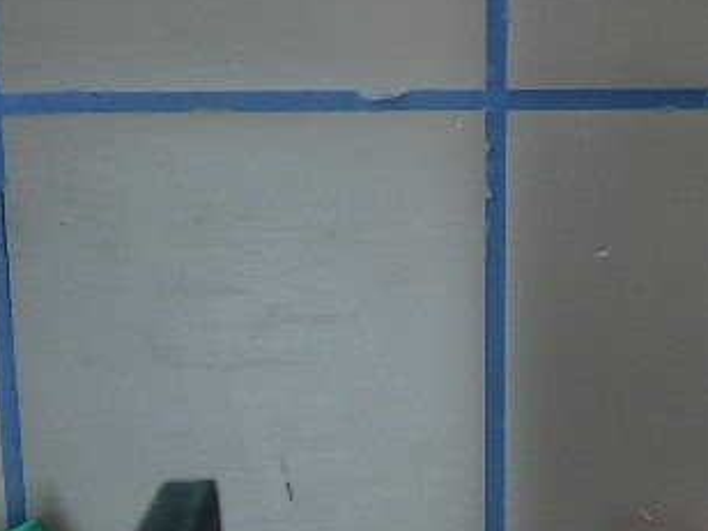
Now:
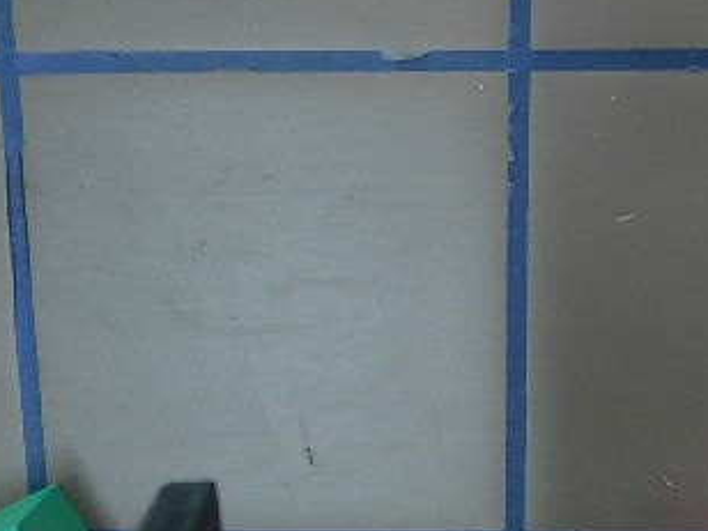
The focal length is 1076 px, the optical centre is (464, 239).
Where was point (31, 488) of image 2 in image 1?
[9, 524]
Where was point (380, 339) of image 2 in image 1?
[359, 374]
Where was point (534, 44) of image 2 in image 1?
[510, 84]
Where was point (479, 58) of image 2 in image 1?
[456, 97]
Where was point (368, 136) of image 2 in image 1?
[348, 174]
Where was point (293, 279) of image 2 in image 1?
[273, 315]
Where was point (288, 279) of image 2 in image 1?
[268, 315]
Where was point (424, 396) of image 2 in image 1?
[403, 431]
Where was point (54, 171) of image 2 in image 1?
[36, 209]
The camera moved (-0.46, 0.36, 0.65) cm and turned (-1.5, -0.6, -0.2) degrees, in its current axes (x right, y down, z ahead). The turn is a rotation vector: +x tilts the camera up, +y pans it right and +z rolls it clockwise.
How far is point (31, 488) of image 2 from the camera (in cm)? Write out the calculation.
In image 1: (9, 524)
Lens distortion: small
With the camera's turn undone = (9, 524) rotated by (1.5, 0.6, 0.2) degrees = (24, 491)
Shift in x = 24 − 31 = -7 px, too small to triangulate
Depth ≈ 53.7 cm
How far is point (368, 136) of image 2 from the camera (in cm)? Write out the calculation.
In image 1: (348, 174)
Lens distortion: small
With the camera's turn undone = (348, 174) rotated by (1.5, 0.6, 0.2) degrees = (359, 145)
Shift in x = 359 − 368 = -9 px, too small to triangulate
Depth ≈ 50.2 cm
